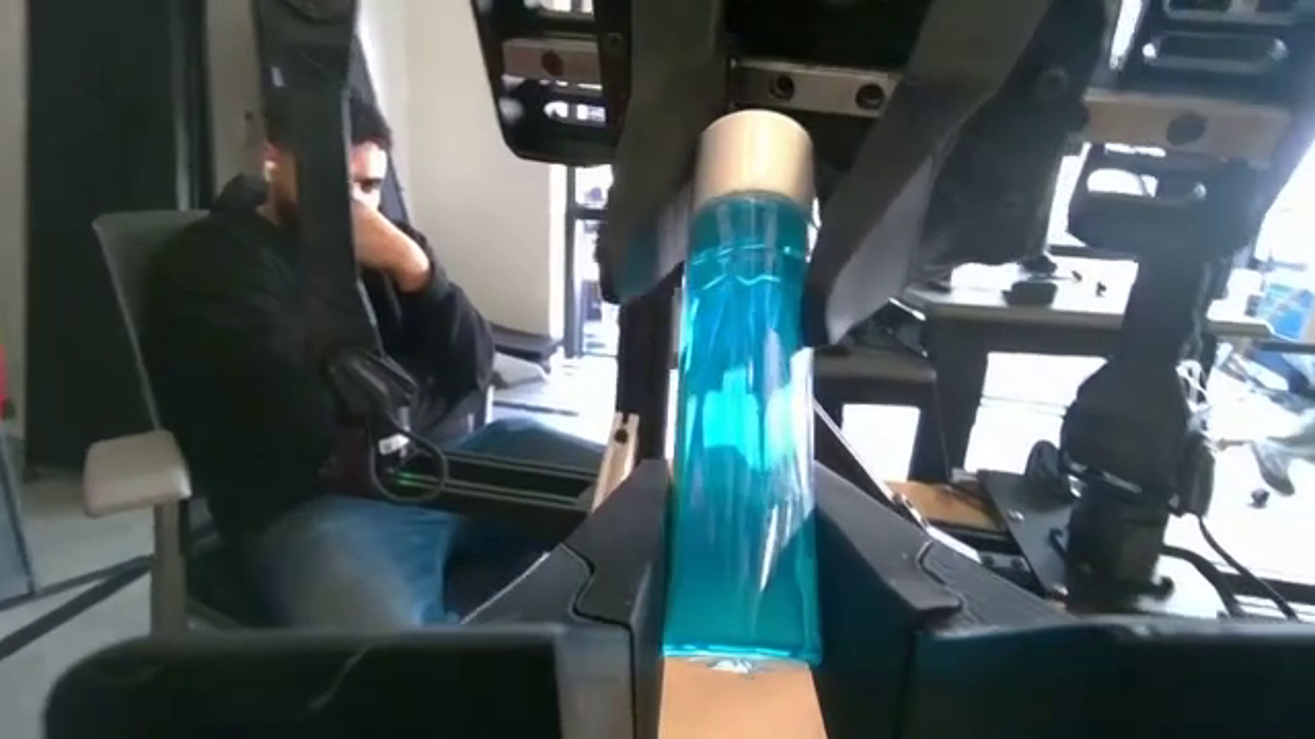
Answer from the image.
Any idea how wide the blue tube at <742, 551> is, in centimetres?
1.8 centimetres
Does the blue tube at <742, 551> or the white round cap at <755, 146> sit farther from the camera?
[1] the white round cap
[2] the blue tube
[1]
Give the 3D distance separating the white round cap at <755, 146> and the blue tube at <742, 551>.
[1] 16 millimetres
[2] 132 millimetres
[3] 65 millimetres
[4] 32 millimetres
[3]
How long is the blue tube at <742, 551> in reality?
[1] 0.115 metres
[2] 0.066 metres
[2]
